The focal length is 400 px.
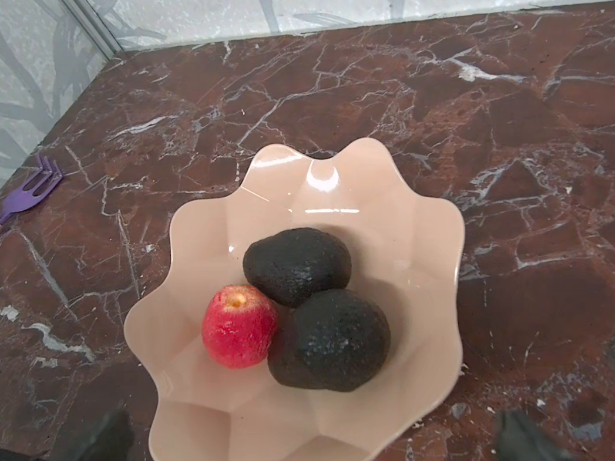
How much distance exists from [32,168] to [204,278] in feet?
1.517

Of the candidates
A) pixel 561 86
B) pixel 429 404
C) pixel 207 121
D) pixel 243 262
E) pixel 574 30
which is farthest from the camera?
pixel 207 121

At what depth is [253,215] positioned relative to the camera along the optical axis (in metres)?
0.367

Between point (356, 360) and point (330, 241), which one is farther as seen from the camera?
point (330, 241)

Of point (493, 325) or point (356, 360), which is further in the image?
point (493, 325)

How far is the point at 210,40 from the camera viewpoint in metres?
0.656

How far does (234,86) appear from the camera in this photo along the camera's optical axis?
0.559 meters

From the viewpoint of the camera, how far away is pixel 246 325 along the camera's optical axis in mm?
286

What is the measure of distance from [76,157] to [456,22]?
568mm

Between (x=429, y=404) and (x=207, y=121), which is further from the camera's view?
(x=207, y=121)

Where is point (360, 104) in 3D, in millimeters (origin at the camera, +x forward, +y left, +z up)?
(450, -61, 137)

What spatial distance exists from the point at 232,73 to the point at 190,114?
0.087 meters

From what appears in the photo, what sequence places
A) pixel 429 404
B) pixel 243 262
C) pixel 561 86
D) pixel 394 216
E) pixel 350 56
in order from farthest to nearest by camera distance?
pixel 350 56 > pixel 561 86 > pixel 243 262 > pixel 394 216 > pixel 429 404

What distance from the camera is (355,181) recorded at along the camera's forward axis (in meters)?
0.336

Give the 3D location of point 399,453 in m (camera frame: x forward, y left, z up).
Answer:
(0.268, -0.059, -0.134)

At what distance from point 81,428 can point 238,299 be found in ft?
0.635

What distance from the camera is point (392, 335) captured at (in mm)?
288

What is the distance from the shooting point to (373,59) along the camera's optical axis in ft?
1.591

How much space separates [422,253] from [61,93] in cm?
76.7

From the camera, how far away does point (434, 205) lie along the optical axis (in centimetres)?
27.9

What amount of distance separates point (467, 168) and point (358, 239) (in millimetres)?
122

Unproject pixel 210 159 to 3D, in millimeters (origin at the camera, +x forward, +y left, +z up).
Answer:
(490, 121, 84)

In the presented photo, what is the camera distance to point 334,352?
0.251m
